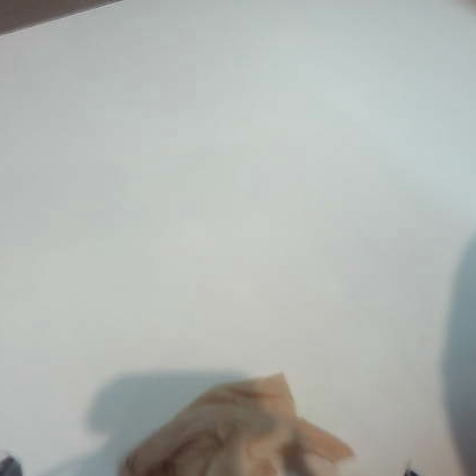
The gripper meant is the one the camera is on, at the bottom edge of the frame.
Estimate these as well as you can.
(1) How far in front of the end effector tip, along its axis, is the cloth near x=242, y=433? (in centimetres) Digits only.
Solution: 9.2
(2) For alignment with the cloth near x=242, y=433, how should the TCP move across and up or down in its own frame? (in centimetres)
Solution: right: 0.1 and down: 9.4
